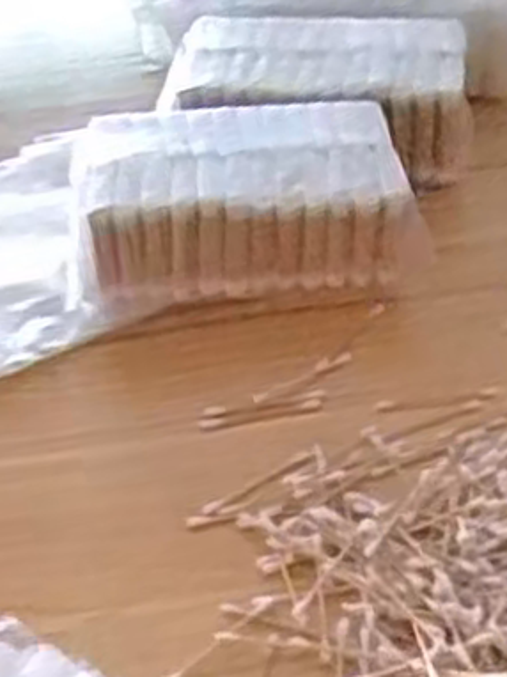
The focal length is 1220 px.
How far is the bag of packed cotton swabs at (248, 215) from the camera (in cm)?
74.9
